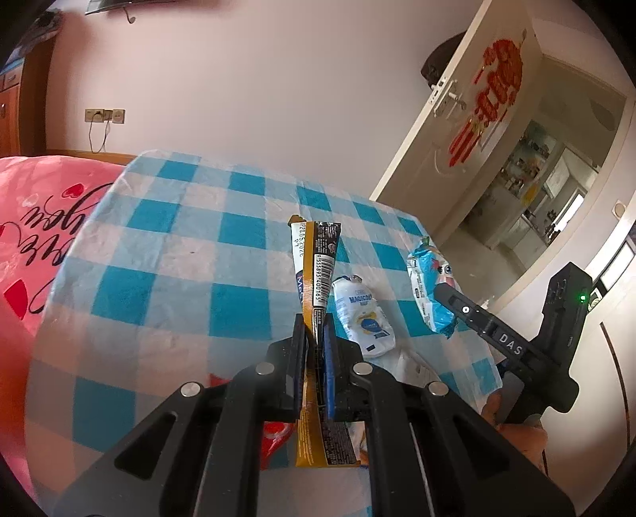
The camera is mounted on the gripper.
> distance from camera to the point at (203, 139)? In inches, please. Tell me briefly.
Estimated at 46.0 inches.
> Of the point at (413, 305) and the point at (509, 262), which has the smaller depth? Answer in a sentence.
The closer one is the point at (413, 305).
> the depth at the point at (452, 173)? In inches, please. Answer in a sentence.
The point at (452, 173) sits about 47.9 inches away.
